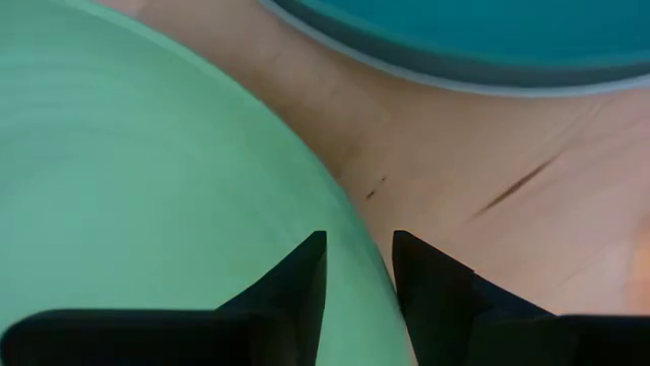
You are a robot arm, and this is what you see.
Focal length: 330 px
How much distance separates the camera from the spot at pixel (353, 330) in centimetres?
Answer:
about 14.6 cm
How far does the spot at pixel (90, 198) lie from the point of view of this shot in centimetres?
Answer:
about 14.3 cm
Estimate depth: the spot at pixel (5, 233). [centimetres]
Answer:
about 14.8 cm
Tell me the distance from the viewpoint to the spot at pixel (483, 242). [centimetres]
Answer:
about 13.6 cm
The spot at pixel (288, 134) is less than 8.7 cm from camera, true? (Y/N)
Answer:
N
